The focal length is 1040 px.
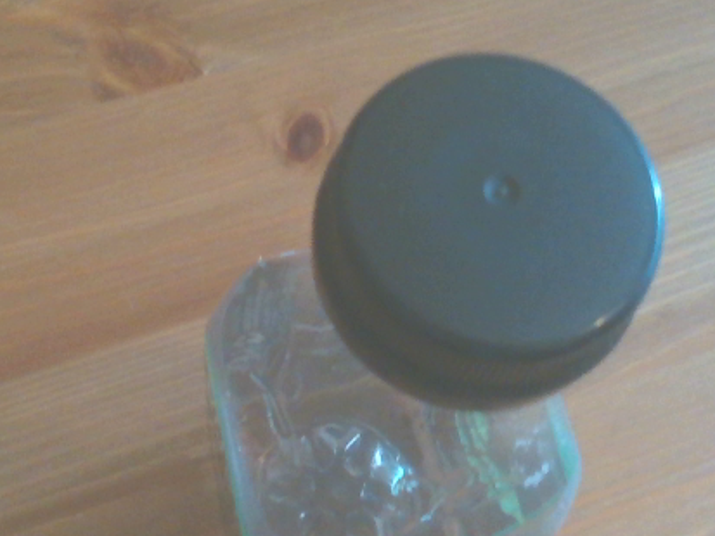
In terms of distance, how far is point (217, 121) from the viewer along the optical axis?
0.341 meters

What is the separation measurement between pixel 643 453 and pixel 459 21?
0.157 m

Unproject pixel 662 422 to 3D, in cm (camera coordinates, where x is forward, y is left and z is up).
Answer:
(32.0, -9.0, -4.6)

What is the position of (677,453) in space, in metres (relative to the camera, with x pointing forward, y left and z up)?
(0.317, -0.093, -0.054)

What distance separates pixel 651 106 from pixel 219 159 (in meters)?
0.149

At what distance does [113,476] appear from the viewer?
293 mm

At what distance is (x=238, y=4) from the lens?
0.359m

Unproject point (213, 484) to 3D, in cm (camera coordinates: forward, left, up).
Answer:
(29.7, 4.1, -6.1)

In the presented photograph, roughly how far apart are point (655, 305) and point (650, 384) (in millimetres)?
26

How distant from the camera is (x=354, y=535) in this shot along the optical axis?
7.32 inches

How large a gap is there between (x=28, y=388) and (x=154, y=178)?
7.6cm

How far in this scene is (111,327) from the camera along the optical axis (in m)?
0.309

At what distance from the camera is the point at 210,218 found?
0.327 m

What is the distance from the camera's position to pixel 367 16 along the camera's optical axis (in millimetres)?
363

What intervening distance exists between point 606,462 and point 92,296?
0.159 meters

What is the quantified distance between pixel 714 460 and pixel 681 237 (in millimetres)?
72

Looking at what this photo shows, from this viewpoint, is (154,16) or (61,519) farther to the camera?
(154,16)

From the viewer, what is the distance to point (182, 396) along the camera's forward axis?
11.97 inches

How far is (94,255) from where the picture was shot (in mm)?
317
